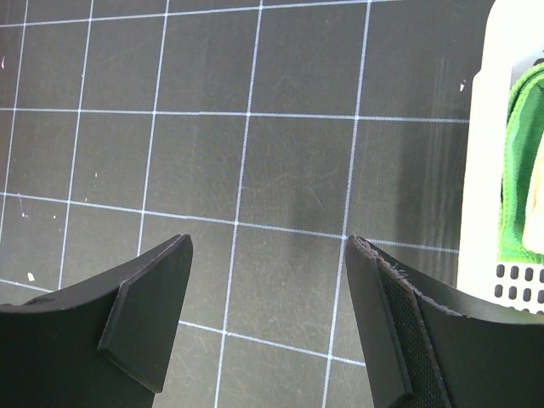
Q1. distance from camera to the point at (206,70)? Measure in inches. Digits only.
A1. 13.5

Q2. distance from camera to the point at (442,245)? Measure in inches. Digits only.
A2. 10.8

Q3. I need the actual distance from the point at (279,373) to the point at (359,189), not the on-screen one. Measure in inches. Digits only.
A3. 7.3

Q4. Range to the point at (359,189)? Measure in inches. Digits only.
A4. 11.6

